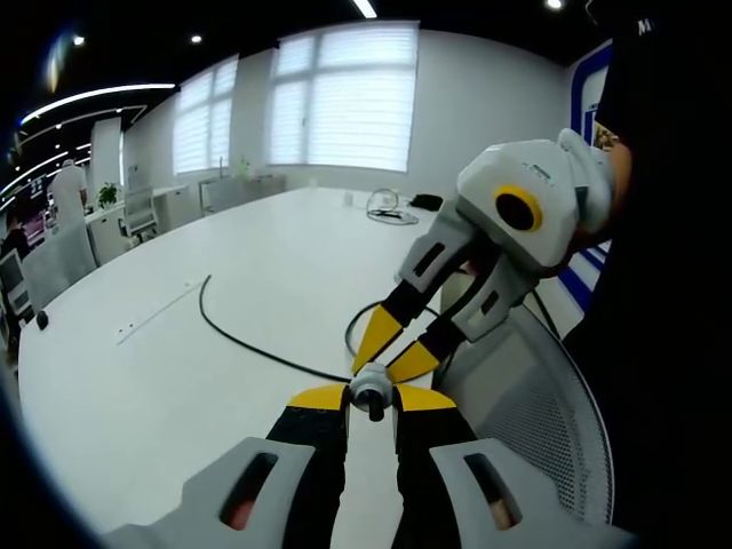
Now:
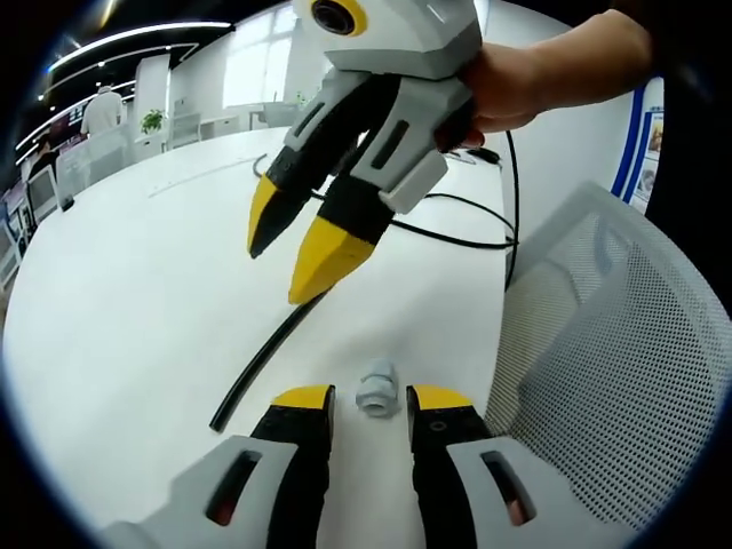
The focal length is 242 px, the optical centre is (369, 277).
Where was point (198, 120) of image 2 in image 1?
[151, 192]
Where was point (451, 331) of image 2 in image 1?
[372, 479]
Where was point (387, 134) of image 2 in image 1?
moved
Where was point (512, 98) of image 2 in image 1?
moved
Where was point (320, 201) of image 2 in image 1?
[263, 358]
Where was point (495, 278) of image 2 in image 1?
hidden
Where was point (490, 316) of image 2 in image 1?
hidden
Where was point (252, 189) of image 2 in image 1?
[203, 343]
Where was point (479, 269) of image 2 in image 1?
hidden
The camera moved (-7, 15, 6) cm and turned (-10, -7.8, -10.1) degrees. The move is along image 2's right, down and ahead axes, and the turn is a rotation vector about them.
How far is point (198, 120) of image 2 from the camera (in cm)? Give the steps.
Same point in image 1: (151, 192)
Lens distortion: too large to triangulate
Estimated depth ≈ 218.0 cm
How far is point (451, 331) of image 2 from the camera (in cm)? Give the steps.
Same point in image 1: (372, 479)
Lens distortion: too large to triangulate
Estimated depth ≈ 18.5 cm
